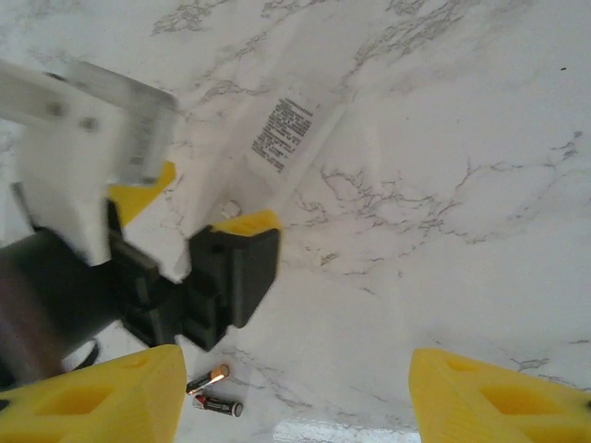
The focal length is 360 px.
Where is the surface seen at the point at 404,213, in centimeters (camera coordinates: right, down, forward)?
(6.9, -0.7, 22.9)

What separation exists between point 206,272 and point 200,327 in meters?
0.031

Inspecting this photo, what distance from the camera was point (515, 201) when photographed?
0.665 feet

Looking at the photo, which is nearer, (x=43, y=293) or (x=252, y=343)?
(x=43, y=293)

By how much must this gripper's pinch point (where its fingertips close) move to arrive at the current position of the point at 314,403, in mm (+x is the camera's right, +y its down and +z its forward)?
(13, 91, 162)

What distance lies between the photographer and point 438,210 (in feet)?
0.724

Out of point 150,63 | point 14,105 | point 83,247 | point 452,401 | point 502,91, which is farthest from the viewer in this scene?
point 150,63

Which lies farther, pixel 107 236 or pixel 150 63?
pixel 150 63

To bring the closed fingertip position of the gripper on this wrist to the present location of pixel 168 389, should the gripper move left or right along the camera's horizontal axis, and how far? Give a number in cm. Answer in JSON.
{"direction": "left", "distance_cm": 3.0}

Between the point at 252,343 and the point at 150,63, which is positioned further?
the point at 150,63

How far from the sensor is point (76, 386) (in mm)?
71

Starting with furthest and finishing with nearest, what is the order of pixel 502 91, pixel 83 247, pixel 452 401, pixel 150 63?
pixel 150 63 → pixel 502 91 → pixel 83 247 → pixel 452 401

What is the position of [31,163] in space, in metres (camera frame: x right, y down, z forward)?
(-0.107, -0.025, 0.146)

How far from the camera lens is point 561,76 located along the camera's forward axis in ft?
0.636

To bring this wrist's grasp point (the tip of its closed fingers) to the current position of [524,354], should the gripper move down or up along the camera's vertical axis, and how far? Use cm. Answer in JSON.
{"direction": "down", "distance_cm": 3.7}

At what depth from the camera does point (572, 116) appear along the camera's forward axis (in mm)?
192

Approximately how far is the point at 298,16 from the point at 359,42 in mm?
54

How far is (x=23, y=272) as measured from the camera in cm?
14.6

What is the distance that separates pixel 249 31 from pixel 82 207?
0.668 ft

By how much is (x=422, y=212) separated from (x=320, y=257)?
2.91 inches

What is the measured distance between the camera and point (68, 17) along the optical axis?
1.251ft

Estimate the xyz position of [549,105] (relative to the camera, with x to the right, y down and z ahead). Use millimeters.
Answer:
(139, -65, 196)

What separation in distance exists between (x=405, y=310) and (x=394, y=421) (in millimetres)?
72

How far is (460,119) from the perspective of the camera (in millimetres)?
216

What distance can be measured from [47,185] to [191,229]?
0.160 meters

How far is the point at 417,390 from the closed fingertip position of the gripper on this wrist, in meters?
0.030

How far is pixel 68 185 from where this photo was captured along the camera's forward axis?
0.141 metres
